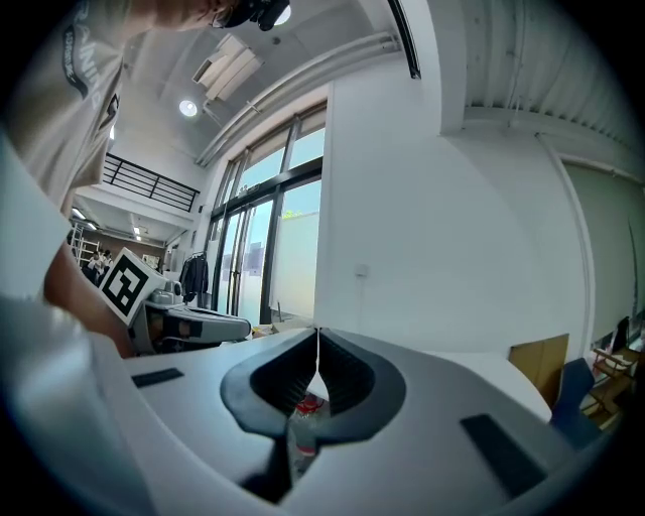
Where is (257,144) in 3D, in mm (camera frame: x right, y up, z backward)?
(-1679, 2905, -3246)

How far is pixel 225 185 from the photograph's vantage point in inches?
142.02

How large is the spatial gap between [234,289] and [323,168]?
7.482 ft

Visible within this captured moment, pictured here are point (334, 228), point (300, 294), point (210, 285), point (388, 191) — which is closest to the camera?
point (388, 191)

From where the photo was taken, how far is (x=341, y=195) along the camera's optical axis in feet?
4.14

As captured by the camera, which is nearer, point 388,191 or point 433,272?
point 433,272

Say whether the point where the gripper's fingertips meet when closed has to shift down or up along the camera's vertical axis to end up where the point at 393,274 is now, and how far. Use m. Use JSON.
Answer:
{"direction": "down", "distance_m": 0.066}

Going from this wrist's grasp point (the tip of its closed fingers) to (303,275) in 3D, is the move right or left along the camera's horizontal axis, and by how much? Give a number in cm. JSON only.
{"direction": "left", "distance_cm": 20.5}

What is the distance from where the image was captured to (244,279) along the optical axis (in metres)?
2.28

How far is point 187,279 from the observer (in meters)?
2.40

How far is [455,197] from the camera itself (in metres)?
0.79

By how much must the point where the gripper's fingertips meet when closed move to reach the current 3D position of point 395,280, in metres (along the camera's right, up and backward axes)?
(0.486, -0.105, -0.828)

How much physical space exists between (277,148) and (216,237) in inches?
96.78

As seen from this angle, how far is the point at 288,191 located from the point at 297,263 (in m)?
1.15

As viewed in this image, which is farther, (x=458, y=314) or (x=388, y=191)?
(x=388, y=191)

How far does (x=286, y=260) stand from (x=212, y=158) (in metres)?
4.95

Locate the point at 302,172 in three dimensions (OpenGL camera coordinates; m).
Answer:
(-0.262, 1.126, -1.883)

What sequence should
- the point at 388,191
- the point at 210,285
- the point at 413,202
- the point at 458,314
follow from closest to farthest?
the point at 458,314
the point at 413,202
the point at 388,191
the point at 210,285

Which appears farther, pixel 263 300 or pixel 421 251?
pixel 263 300

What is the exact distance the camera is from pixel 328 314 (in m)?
1.13

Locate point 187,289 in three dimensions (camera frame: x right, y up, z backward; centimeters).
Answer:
(-263.0, -64.9, -237.5)

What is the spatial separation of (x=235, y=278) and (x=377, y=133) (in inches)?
110.22

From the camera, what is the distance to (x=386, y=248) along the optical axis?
1.00 metres

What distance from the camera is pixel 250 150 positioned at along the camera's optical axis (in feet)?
11.00

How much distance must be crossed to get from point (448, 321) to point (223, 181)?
5.36m

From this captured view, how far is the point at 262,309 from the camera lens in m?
1.88

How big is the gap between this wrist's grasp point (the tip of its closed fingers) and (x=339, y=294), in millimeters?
1047
